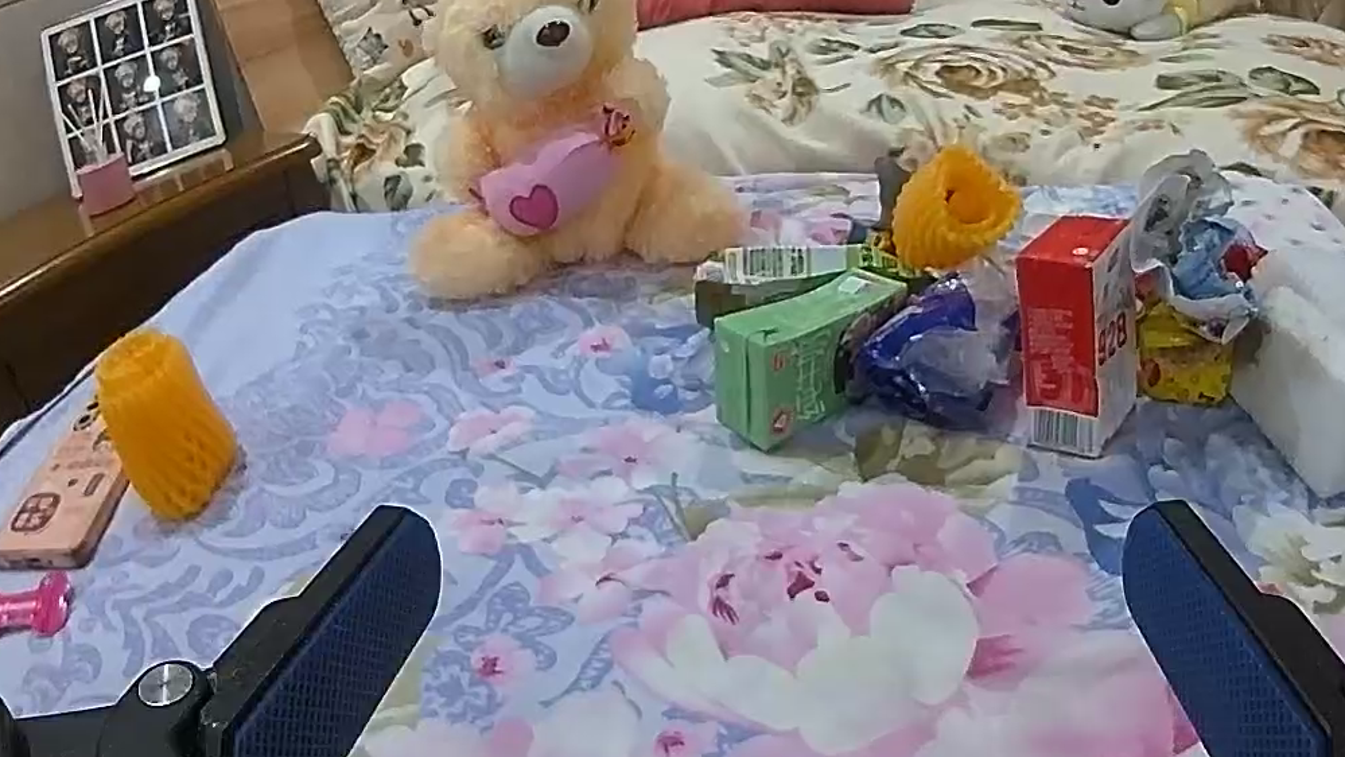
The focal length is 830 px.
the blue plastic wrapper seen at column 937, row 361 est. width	5.1 cm
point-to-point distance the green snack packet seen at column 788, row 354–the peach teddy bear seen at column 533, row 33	23.8 cm
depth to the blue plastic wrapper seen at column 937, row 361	31.9 cm
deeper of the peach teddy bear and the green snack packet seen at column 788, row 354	The peach teddy bear
